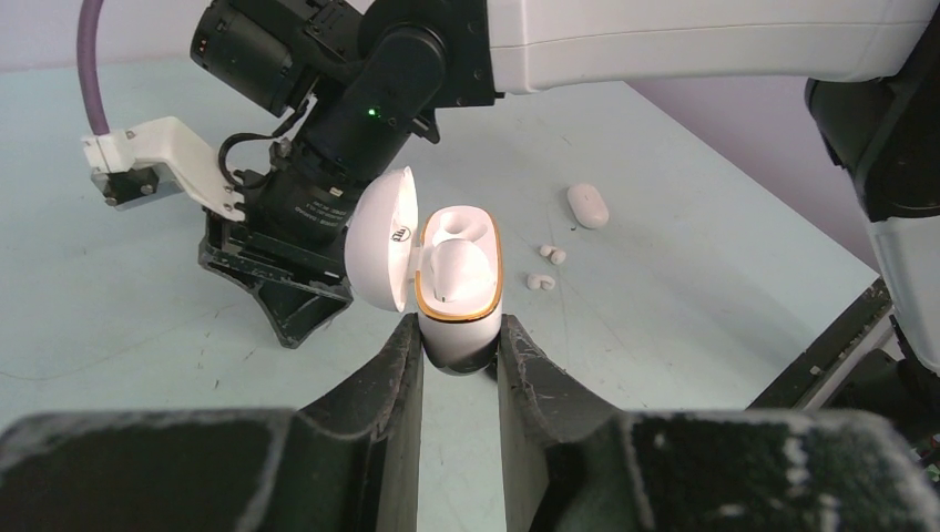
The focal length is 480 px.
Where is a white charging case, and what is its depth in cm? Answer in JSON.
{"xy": [445, 255], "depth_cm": 11.8}
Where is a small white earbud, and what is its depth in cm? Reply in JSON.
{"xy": [550, 252], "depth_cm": 51.0}
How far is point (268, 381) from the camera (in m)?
0.36
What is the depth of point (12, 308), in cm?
35.0
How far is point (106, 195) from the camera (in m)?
0.25
